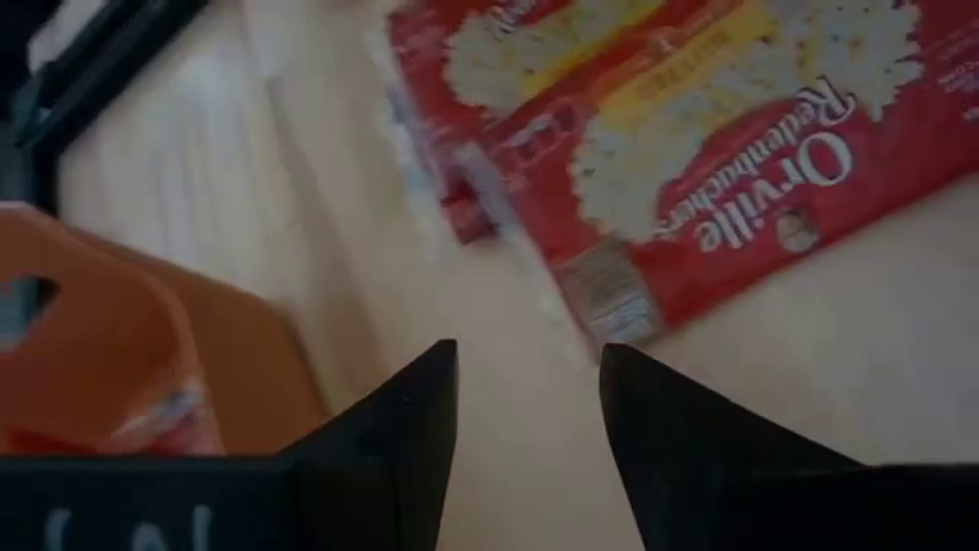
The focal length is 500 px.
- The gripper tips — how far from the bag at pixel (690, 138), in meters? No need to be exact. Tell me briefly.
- The bag at pixel (690, 138) is 0.13 metres away.
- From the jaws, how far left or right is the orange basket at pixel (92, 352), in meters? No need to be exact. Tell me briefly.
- Just about 0.22 metres to the left.
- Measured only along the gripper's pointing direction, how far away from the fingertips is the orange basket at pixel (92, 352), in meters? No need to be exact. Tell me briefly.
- About 0.13 metres along the axis.
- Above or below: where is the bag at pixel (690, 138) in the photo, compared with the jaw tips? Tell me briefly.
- In the photo, the bag at pixel (690, 138) is above the jaw tips.
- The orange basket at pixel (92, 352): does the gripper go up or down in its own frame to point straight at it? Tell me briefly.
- The gripper should go down.
